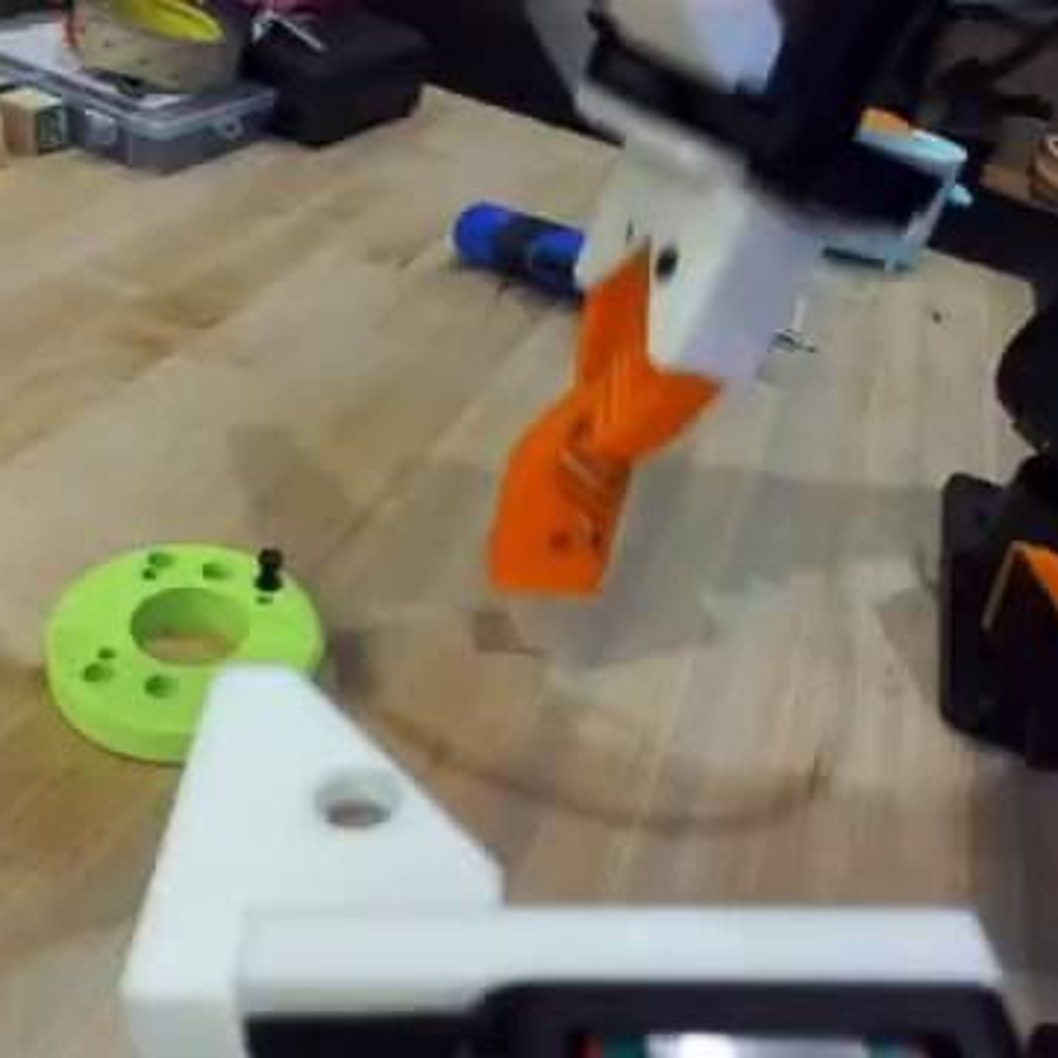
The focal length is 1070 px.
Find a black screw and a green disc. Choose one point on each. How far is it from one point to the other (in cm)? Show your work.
Black screw: pixel (268, 553), depth ~ 37.4 cm
Green disc: pixel (166, 615), depth ~ 36.6 cm
Gap across the image ~ 3.9 cm
Depth gap = 37.4 - 36.6 = 0.8 cm
Distance = sqrt(gap across the image**2 + depth gap**2) = sqrt(3.9**2 + 0.8**2) = 4.0 cm
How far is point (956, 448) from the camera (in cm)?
61.3
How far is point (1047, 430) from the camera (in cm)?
42.6
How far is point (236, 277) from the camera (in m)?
0.595
